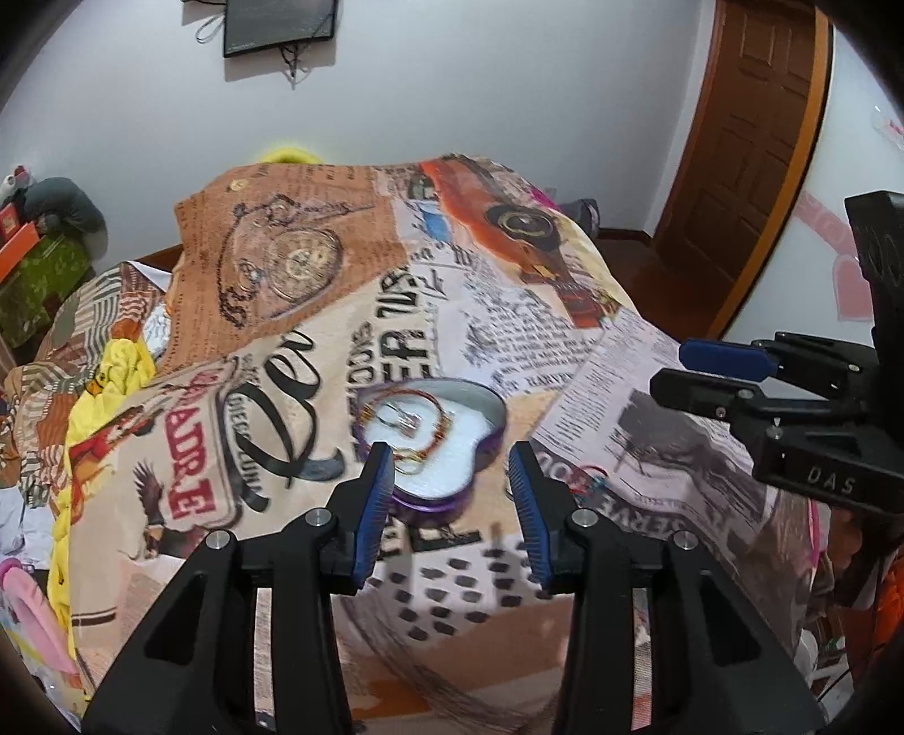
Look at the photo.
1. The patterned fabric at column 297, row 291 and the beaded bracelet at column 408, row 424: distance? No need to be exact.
14in
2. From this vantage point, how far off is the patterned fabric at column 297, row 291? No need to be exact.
18in
